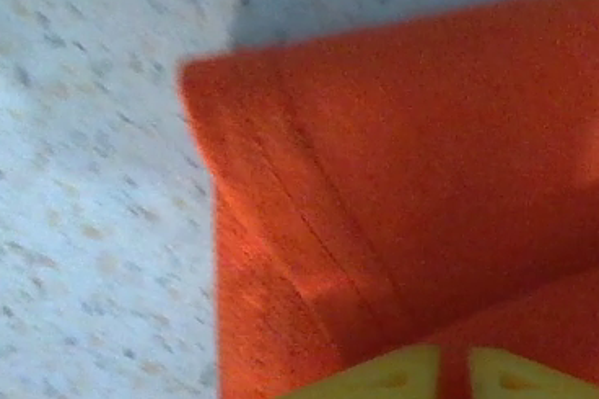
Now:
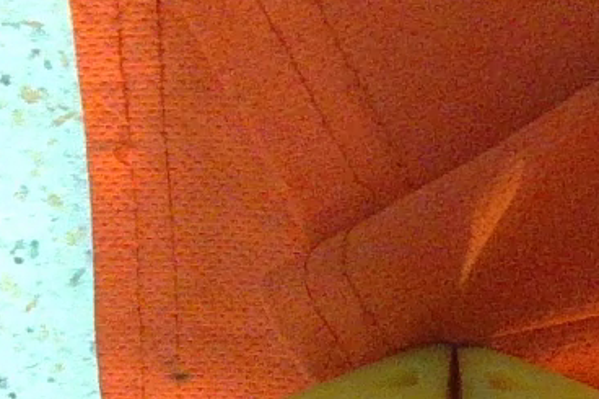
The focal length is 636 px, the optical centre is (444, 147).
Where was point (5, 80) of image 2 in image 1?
[129, 354]
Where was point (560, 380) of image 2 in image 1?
on the gripper
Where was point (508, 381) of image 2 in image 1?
on the gripper
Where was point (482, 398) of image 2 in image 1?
on the gripper
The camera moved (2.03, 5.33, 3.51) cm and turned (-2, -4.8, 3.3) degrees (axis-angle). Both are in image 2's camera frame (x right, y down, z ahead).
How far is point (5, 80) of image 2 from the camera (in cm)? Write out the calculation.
Same point in image 1: (129, 354)
Lens distortion: too large to triangulate
Estimated depth ~ 10.4 cm
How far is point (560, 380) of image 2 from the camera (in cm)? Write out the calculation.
Same point in image 1: it moves with the camera, so can't triangulate
Estimated depth ~ 7.7 cm
